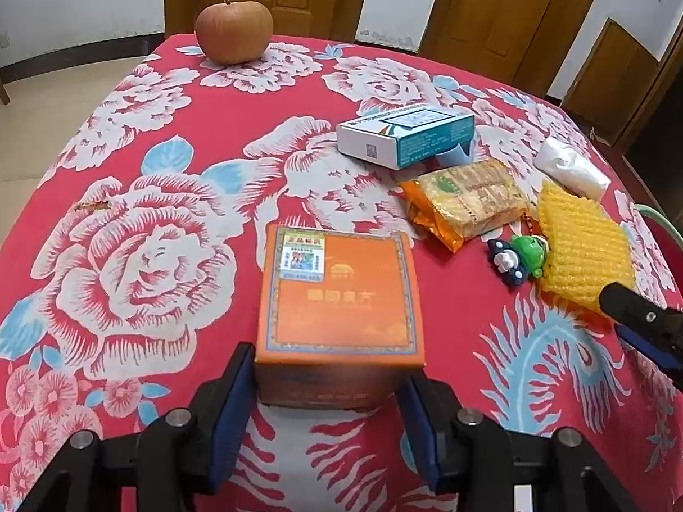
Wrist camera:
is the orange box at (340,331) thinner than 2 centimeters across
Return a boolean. False
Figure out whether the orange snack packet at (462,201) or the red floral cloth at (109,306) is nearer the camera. The red floral cloth.
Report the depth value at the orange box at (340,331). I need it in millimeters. 94 millimeters.
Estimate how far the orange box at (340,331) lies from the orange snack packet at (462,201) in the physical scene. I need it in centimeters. 11.4 centimeters.
